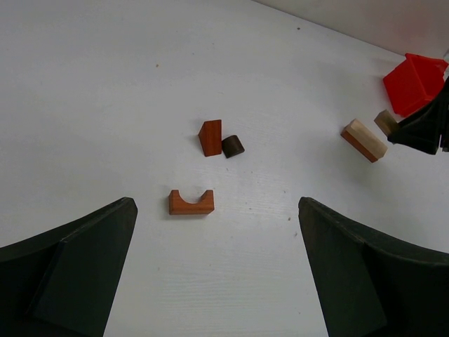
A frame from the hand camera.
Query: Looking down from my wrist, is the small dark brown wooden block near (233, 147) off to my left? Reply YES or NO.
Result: NO
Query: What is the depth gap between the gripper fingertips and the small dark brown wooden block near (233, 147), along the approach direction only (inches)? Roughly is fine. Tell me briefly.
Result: I'd say 9 in.
